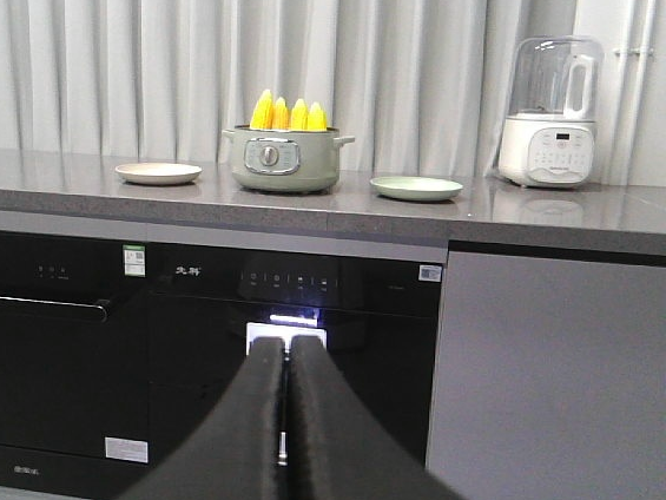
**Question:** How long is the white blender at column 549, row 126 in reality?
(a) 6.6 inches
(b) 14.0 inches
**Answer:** b

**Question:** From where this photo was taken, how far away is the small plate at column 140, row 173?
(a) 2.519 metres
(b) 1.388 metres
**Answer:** b

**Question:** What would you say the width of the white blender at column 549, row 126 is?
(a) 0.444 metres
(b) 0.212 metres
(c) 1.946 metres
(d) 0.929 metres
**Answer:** b

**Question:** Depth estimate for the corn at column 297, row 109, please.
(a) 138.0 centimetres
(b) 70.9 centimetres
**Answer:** a

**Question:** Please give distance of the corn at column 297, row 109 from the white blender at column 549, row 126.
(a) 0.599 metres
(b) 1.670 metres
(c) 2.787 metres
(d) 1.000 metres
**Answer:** a

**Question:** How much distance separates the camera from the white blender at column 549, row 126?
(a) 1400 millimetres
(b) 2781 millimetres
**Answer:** a

